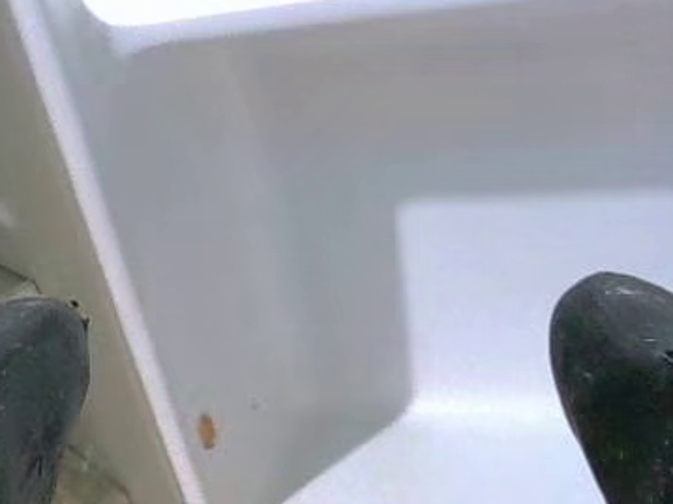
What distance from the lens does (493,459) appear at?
315 mm

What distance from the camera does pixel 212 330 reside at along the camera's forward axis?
0.288 meters

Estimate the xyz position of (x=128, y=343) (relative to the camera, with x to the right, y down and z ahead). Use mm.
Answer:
(-70, 31, 249)

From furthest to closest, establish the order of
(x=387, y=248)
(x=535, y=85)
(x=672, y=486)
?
(x=387, y=248) > (x=535, y=85) > (x=672, y=486)

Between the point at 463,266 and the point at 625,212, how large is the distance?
6.0 cm

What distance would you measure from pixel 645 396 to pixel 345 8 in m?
0.130

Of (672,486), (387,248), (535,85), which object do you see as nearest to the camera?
(672,486)

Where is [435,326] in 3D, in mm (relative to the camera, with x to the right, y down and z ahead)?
(40, 31, 313)

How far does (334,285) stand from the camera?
31.0 cm

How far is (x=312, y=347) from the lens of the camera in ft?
1.058

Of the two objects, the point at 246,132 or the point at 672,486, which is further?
the point at 246,132

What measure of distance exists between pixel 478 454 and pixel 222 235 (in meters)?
0.141

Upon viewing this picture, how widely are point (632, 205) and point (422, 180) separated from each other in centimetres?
7.1

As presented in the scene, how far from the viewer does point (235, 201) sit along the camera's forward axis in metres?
0.286

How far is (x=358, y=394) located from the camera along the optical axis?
333mm

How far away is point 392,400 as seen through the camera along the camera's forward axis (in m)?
0.335

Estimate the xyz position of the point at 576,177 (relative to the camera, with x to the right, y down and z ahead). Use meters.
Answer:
(0.080, -0.025, 0.264)

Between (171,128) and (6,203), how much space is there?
0.177 meters

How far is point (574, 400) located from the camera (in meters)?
0.097

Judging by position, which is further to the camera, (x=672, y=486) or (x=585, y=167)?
(x=585, y=167)

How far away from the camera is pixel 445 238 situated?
291 millimetres

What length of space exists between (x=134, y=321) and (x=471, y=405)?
155mm

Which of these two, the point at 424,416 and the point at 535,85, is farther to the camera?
the point at 424,416
